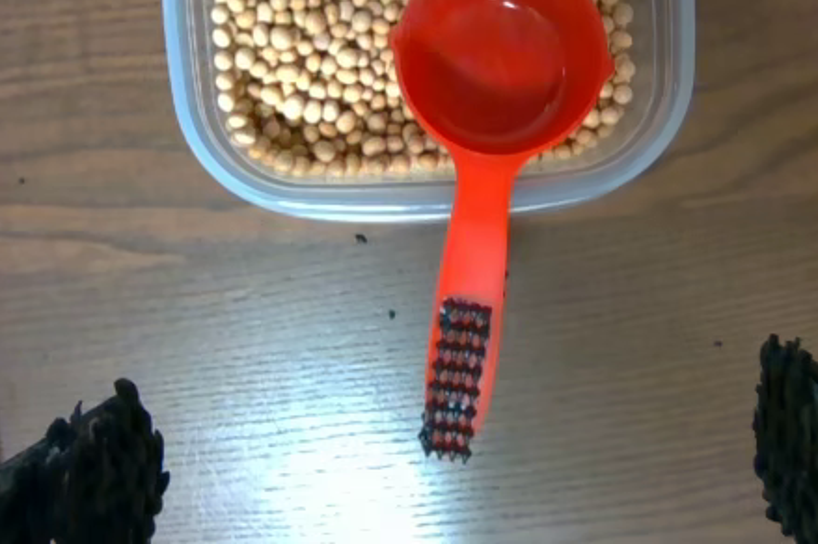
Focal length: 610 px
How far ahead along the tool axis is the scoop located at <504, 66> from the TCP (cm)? Around 12.3 cm forward.
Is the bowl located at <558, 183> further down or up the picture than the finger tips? The bowl located at <558, 183> is further up in the picture.
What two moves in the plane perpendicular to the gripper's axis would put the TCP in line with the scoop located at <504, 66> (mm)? It's 22 mm right and 31 mm up.
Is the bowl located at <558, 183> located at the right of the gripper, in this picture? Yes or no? yes
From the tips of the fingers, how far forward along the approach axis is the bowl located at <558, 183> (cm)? That'd be 11.1 cm.
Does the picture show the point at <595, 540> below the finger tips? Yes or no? Yes.
